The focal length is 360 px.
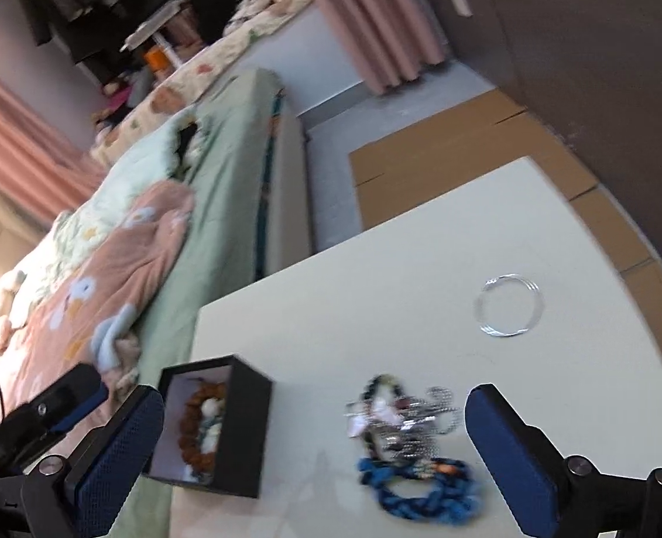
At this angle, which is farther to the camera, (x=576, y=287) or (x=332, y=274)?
(x=332, y=274)

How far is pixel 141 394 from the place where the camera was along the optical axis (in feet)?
0.293

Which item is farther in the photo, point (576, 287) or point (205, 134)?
point (205, 134)

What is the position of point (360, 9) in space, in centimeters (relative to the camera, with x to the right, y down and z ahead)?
(13.7, -107.5, 120.6)

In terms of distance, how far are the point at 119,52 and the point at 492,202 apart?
230.7cm

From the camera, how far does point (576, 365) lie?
193 millimetres

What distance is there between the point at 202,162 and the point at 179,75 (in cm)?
95.3

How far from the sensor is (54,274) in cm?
101.3

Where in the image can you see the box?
(213,438)

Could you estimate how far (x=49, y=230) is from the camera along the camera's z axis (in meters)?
1.867

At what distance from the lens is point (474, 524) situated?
0.167m

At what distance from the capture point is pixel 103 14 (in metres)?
1.542

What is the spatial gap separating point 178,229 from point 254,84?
84.0 cm

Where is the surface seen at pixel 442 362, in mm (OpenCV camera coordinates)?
(84, 68, 253)

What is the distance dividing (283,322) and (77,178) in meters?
1.965

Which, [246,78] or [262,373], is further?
[246,78]

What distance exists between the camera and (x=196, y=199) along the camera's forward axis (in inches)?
29.47

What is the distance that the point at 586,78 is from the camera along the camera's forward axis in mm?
551
